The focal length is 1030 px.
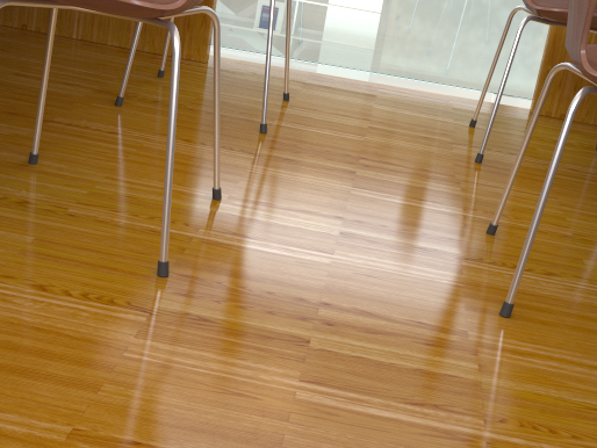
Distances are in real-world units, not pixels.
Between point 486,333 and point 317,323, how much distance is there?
0.86ft

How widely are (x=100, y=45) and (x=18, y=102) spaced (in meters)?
0.84

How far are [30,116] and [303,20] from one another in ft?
4.00

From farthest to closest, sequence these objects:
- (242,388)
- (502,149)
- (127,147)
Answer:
(502,149) → (127,147) → (242,388)

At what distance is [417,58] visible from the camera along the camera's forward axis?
10.7ft

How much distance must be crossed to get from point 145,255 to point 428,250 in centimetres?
53

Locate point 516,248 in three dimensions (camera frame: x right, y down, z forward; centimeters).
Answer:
(41, 5, 195)

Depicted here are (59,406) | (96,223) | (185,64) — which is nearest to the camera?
(59,406)

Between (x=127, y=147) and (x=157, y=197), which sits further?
(x=127, y=147)

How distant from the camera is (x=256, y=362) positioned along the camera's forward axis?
4.39 ft

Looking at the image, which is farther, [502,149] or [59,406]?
[502,149]

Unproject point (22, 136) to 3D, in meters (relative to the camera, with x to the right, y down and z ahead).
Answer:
(-0.57, -0.18, 2.12)

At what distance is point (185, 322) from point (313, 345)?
18 centimetres

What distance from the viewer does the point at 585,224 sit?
7.16 feet

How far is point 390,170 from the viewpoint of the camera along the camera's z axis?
92.2 inches

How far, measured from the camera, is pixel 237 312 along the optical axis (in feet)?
4.84

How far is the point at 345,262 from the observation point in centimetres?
173

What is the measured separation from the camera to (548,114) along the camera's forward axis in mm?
3250

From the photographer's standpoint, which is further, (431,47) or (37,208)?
(431,47)

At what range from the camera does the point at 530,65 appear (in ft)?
10.7

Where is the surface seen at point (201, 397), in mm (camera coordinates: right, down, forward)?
(-115, 206, 1232)

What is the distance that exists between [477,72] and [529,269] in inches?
60.9

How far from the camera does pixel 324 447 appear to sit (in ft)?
3.84
